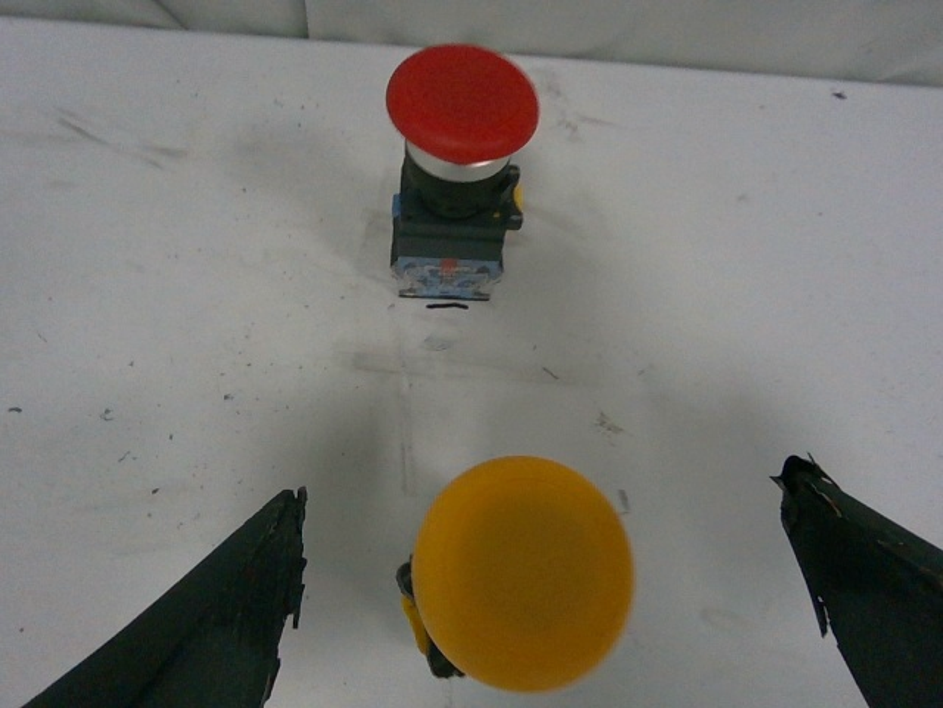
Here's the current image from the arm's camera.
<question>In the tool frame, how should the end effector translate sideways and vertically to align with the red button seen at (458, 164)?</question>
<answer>Left: 0.5 in; up: 1.5 in</answer>
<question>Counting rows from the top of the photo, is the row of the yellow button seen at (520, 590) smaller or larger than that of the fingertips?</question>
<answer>Larger</answer>
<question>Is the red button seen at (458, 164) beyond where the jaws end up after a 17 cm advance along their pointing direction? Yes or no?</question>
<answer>No</answer>
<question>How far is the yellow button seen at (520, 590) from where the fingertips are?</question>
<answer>0.6 in</answer>
